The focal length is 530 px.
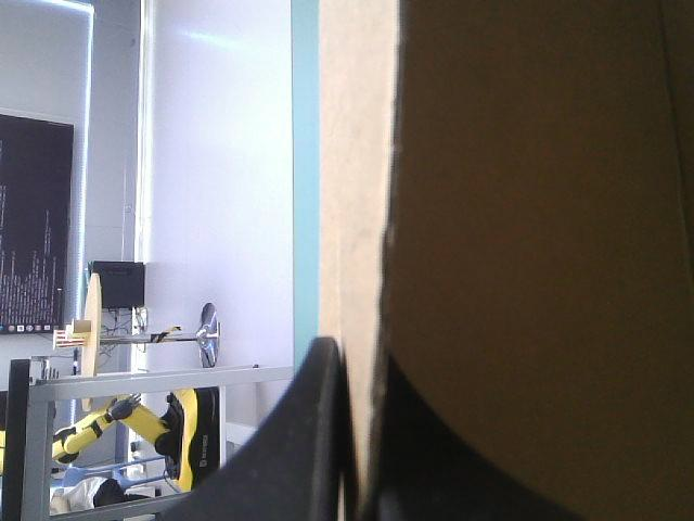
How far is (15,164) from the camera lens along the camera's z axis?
12.018 ft

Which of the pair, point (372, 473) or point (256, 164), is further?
point (256, 164)

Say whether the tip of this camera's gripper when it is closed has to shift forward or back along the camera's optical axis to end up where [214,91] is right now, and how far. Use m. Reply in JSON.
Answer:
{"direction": "forward", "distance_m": 3.061}

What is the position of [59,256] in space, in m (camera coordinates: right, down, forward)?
(-1.950, 0.158, 3.725)

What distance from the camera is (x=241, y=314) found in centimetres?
264.8

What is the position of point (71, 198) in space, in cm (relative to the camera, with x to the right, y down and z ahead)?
(-191.4, -25.2, 381.4)

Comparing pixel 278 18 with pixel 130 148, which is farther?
pixel 130 148

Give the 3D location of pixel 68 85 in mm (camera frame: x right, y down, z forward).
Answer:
(-1984, -1079, 3929)

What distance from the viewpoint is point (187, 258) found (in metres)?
3.356

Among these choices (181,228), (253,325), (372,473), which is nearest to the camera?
(372,473)

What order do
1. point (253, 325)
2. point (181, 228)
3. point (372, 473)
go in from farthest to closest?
1. point (181, 228)
2. point (253, 325)
3. point (372, 473)

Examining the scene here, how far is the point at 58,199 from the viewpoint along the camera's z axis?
3775 mm

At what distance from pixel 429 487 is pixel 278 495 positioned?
0.058ft

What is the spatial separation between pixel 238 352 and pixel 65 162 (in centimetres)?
217.4

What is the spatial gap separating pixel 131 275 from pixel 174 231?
0.521 metres

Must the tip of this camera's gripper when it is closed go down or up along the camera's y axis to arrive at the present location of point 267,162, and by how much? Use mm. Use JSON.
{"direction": "up", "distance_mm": 372}

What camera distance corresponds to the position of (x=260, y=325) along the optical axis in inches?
97.00

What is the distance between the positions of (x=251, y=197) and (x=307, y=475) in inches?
104.23

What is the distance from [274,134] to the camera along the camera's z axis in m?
2.509

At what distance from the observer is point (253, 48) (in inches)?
109.07

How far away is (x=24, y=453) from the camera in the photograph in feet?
3.856

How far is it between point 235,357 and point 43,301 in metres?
1.789

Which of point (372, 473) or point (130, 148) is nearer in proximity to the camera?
point (372, 473)

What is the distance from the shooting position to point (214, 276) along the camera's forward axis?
2975mm

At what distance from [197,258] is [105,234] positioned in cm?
109.5

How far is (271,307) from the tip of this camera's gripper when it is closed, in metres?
2.324

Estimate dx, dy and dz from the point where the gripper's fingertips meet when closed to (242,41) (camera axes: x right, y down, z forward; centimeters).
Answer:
(-53.9, -106.2, 277.2)
